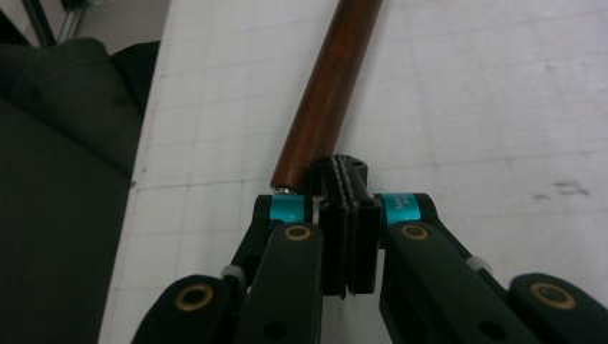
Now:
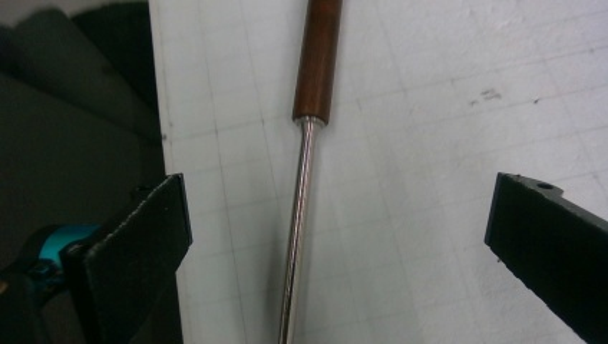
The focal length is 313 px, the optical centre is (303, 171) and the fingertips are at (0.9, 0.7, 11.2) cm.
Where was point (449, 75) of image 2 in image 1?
[505, 151]
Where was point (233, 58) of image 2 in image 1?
[228, 101]
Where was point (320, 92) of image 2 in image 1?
[310, 157]
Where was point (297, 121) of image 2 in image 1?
[276, 189]
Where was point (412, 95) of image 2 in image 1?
[445, 173]
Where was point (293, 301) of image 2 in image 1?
out of view
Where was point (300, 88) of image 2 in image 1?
[287, 147]
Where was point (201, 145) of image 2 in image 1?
[168, 200]
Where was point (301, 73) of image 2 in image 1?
[293, 129]
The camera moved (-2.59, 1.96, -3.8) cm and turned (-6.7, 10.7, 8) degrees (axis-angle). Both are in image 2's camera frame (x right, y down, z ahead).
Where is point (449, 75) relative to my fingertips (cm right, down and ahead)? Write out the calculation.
In image 1: (505, 151)
Lens distortion: small
Corrected for the turn = (505, 151) rotated by (6.7, -10.7, -8) degrees = (427, 95)
Parallax in x = 427 - 449 = -22 px
Pixels from centre = 427 - 303 = 124 px
Depth = (focal length · move right - pixels from centre · move ahead) / parallax = (313 · (-2.59) - 124 · (-3.8)) / (-22) = (-810.67 - (-471.2)) / (-22) = -339.47 / (-22) = 15.4 cm
Right of the camera = (x - centre x) · depth / focal length = (449 - 303) · 15.4 / 313 = 7.2 cm
Down from the camera = (y - centre y) · depth / focal length = (75 - 171) · 15.4 / 313 = -4.7 cm
From the fingertips = (right, down, depth) - fingertips = (7.2, -4.7, 15.4) - (0.9, 0.7, 11.2) = (6.3, -5.4, 4.2) cm
If I closed now, would that point be between the fingertips? no
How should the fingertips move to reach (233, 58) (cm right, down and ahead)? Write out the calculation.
In image 1: (228, 101)
Lens distortion: small
Corrected for the turn = (228, 101) rotated by (6.7, -10.7, -8) degrees = (146, 72)
Parallax in x = 146 - 233 = -87 px
Pixels from centre = 146 - 303 = -157 px
Depth = (focal length · move right - pixels from centre · move ahead) / parallax = (313 · (-2.59) - (-157) · (-3.8)) / (-87) = (-810.67 - 596.6) / (-87) = -1407.27 / (-87) = 16.2 cm
Right of the camera = (x - centre x) · depth / focal length = (233 - 303) · 16.2 / 313 = -3.6 cm
Down from the camera = (y - centre y) · depth / focal length = (58 - 171) · 16.2 / 313 = -5.8 cm
From the fingertips = (right, down, depth) - fingertips = (-3.6, -5.8, 16.2) - (0.9, 0.7, 11.2) = (-4.5, -6.5, 5.0) cm
If I closed now, would that point be between the fingertips? no
